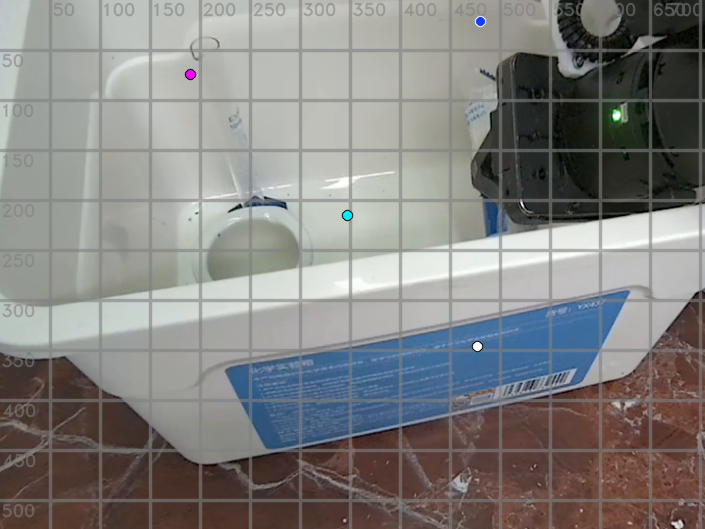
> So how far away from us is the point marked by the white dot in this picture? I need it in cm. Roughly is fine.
Approx. 30cm
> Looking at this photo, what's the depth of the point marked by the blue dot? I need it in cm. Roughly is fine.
Approx. 41cm
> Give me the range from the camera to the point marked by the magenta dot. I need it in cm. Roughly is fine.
Approx. 41cm
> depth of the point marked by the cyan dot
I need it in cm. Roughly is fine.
Approx. 46cm
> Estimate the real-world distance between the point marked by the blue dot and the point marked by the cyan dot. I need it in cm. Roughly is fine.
Approx. 15cm
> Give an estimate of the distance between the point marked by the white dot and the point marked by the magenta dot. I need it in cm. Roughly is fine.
Approx. 24cm
